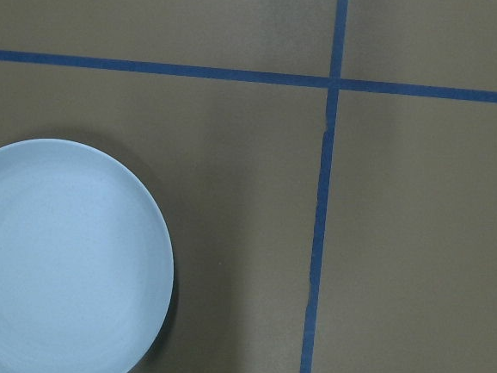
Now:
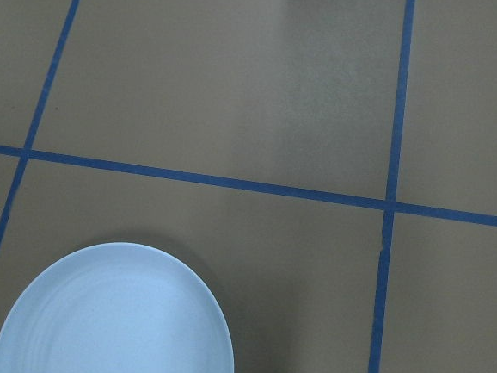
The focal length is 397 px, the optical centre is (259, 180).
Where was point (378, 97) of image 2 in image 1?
out of view
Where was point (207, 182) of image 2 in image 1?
[134, 69]
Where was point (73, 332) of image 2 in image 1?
[6, 236]
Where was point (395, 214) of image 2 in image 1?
[340, 91]
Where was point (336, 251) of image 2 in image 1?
[278, 135]
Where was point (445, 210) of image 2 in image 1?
[393, 84]
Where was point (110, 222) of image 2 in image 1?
[31, 120]
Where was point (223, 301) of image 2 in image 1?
[162, 195]
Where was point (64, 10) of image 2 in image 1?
out of view
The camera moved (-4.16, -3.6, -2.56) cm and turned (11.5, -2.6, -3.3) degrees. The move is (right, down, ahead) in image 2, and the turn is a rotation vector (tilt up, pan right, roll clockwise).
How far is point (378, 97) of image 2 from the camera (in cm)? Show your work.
Same point in image 1: out of view, so can't triangulate
Depth ≈ 42.6 cm
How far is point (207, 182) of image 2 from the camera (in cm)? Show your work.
Same point in image 1: (134, 69)
Lens distortion: small
Corrected for the turn = (134, 69) rotated by (-11.5, 2.6, 3.3) degrees = (162, 146)
Parallax in x = 162 - 207 = -45 px
Pixels from centre = 162 - 259 = -97 px
Depth = (focal length · move right - pixels from centre · move ahead) / parallax = (397 · (-4.16) - (-97) · (-2.56)) / (-45) = (-1651.52 - 248.32) / (-45) = -1899.84 / (-45) = 42.2 cm
